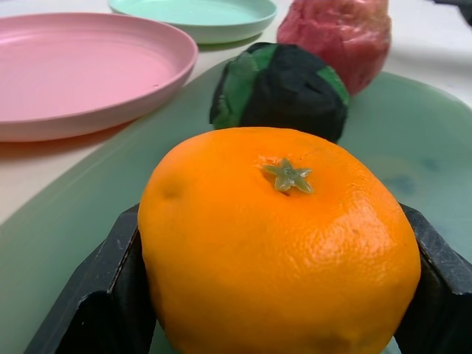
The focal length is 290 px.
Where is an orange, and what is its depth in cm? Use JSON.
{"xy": [280, 237], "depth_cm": 5.7}
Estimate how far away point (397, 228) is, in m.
0.06
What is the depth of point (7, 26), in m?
0.23
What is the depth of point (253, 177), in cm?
6.5
